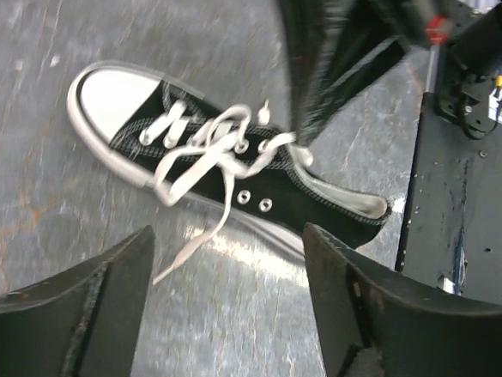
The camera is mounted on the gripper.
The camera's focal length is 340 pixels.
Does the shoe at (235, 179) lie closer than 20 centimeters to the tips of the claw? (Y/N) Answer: Y.
